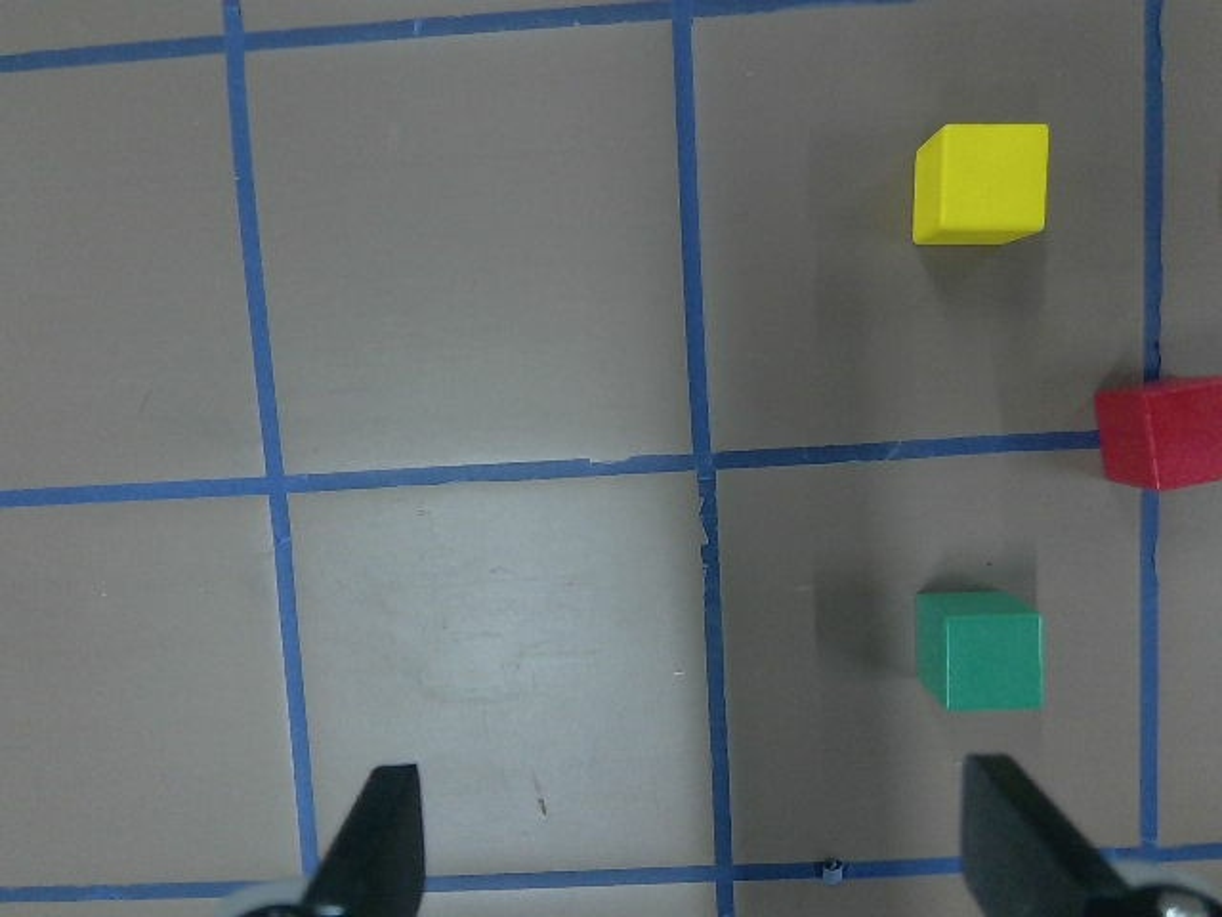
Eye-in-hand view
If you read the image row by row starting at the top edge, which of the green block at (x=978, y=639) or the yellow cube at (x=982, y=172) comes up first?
the yellow cube
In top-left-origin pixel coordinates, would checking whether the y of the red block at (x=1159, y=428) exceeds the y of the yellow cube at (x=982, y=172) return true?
yes
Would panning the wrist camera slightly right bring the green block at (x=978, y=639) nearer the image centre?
yes
